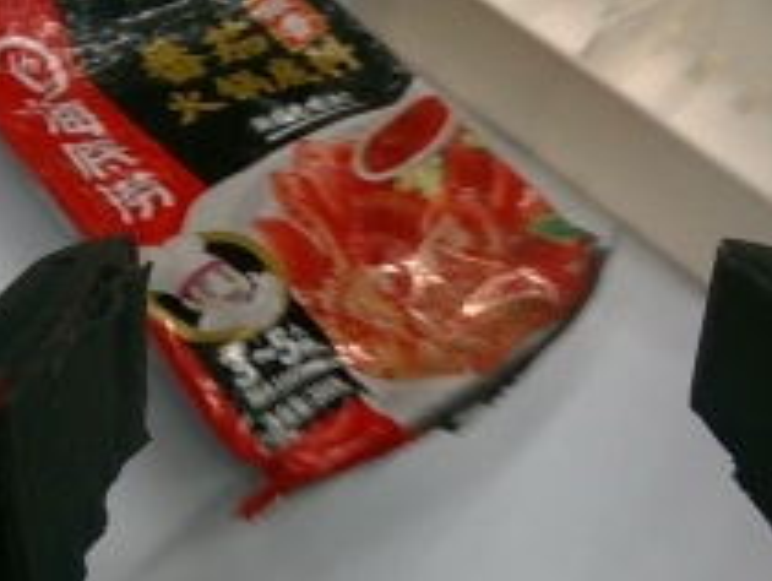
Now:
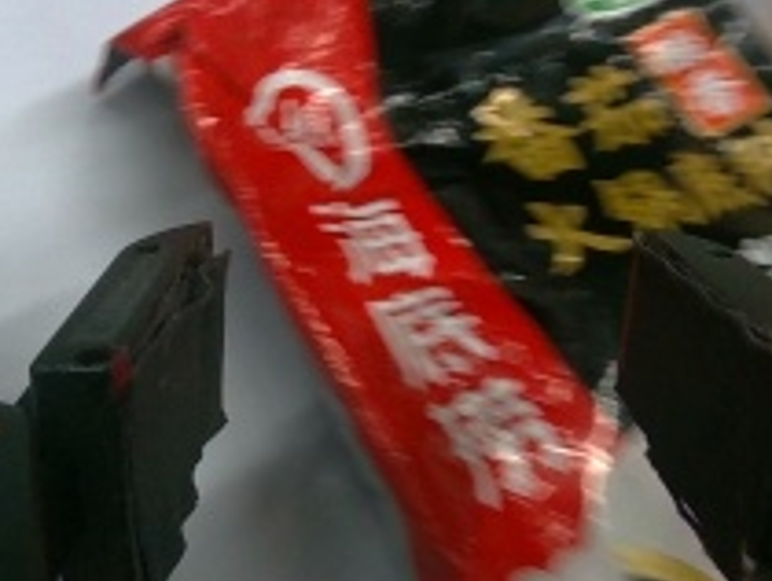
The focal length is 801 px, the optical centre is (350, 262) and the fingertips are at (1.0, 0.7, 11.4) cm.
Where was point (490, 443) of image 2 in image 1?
[132, 199]
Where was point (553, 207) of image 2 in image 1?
[182, 93]
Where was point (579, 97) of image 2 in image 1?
[209, 39]
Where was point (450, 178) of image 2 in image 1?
[116, 85]
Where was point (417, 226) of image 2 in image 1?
[94, 110]
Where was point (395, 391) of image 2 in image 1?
[77, 182]
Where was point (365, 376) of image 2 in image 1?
[58, 176]
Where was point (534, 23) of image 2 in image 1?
out of view
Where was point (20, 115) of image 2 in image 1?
out of view
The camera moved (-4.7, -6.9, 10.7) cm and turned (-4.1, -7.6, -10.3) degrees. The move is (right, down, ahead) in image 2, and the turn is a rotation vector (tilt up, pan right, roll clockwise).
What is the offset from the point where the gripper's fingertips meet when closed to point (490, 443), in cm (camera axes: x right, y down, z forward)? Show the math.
Same point in image 1: (132, 199)
Lens distortion: small
Without the rotation = (132, 199) rotated by (4.1, 7.6, 10.3) degrees = (260, 115)
Shift in y = 115 - 443 = -328 px
Pixels from centre = 115 - 262 = -147 px
Depth = (focal length * move down - pixels from centre * move ahead) / shift = (801 * (-6.9) - (-147) * 10.7) / (-328) = (-5526.9 - (-1572.9)) / (-328) = -3954 / (-328) = 12.1 cm
Right of the camera = (x - centre x) * depth / focal length = (490 - 350) * 12.1 / 801 = 2.1 cm
Down from the camera = (y - centre y) * depth / focal length = (443 - 262) * 12.1 / 801 = 2.7 cm
Offset = (right, down, depth) - fingertips = (2.1, 2.7, 12.1) - (1.0, 0.7, 11.4) = (1.1, 2.0, 0.7) cm
Between the fingers? no
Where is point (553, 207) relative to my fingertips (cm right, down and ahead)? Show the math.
Same point in image 1: (182, 93)
Lens distortion: small
Without the rotation = (182, 93) rotated by (4.1, 7.6, 10.3) degrees = (326, 18)
Shift in x = 326 - 553 = -227 px
Pixels from centre = 326 - 350 = -24 px
Depth = (focal length * move right - pixels from centre * move ahead) / shift = (801 * (-4.7) - (-24) * 10.7) / (-227) = (-3764.7 - (-256.8)) / (-227) = -3507.9 / (-227) = 15.5 cm
Right of the camera = (x - centre x) * depth / focal length = (553 - 350) * 15.5 / 801 = 3.9 cm
Down from the camera = (y - centre y) * depth / focal length = (207 - 262) * 15.5 / 801 = -1.1 cm
Offset = (right, down, depth) - fingertips = (3.9, -1.1, 15.5) - (1.0, 0.7, 11.4) = (2.9, -1.8, 4.1) cm
Between the fingers? no
